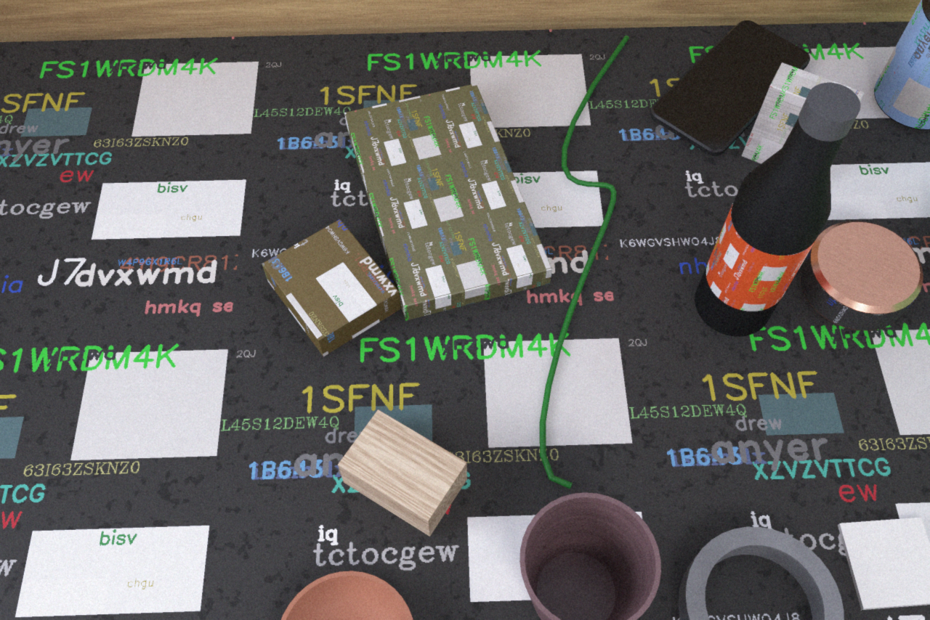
Which is the more faraway one, the cup at pixel (589, 560) or the box at pixel (445, 202)? That would be the box.
How far from the can at pixel (861, 275) is the box at pixel (445, 202)? I need it in m. I get 0.327m.
How far do you reckon the cup at pixel (589, 560) is from the spot at (492, 268)? I need it in m. Estimated: 0.232m.
which is deeper the spot at (399, 152) or the spot at (769, 266) The spot at (399, 152), I'd say.
please estimate depth for the spot at (320, 282)
I need it in m. The camera is 0.709m from the spot at (320, 282).
Range to the can at pixel (861, 275)? I need it in m. The depth is 0.704m.
I'd like the distance from the camera to the spot at (196, 432). I need it in m. Roughly 0.678m from the viewpoint.
